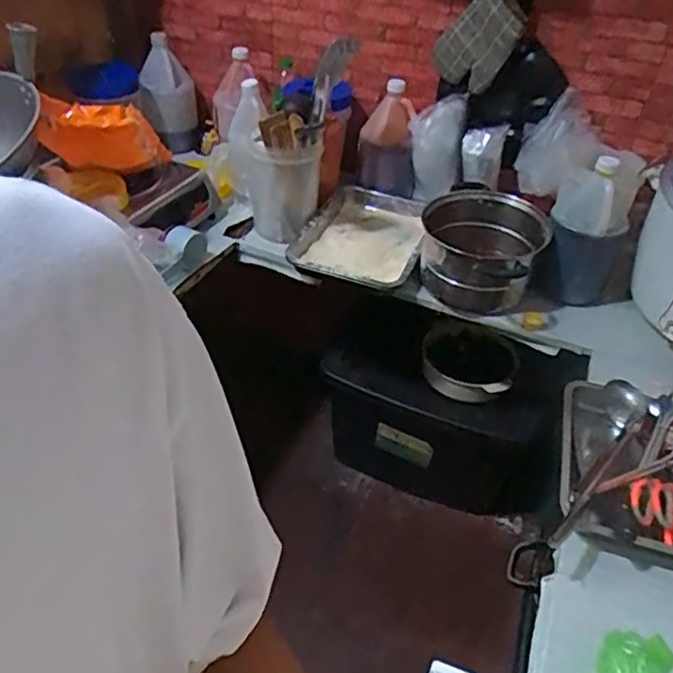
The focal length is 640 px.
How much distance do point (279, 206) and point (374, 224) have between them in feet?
0.89

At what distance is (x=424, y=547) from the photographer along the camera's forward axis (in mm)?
1615

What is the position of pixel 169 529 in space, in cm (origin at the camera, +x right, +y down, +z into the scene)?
(-8.0, 9.3, 30.7)

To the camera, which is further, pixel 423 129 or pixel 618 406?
pixel 423 129

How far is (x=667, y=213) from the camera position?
1091 millimetres

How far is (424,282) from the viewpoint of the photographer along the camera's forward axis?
4.293 ft

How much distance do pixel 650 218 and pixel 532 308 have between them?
0.28 metres

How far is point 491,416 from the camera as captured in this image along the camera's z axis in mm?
1513

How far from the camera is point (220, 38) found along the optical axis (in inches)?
62.99

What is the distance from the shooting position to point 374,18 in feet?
4.49

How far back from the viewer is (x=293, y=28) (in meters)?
1.49

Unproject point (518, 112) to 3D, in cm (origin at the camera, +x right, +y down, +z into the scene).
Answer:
(39.2, -48.3, 137.2)

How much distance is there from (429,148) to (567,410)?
2.372 ft

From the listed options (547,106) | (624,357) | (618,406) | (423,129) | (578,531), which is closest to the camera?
(578,531)

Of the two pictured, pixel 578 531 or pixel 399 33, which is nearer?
pixel 578 531

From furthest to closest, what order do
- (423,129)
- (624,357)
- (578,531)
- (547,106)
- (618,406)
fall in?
(423,129), (547,106), (624,357), (618,406), (578,531)

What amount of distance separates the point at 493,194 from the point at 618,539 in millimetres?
762

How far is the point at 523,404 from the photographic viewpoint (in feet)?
4.87

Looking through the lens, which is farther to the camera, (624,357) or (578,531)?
(624,357)

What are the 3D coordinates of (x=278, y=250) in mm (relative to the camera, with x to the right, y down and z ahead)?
(-130, -193, 1431)

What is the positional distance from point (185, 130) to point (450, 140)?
68.3cm

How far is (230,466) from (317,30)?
1358 millimetres

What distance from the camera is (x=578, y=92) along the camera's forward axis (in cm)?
142.9
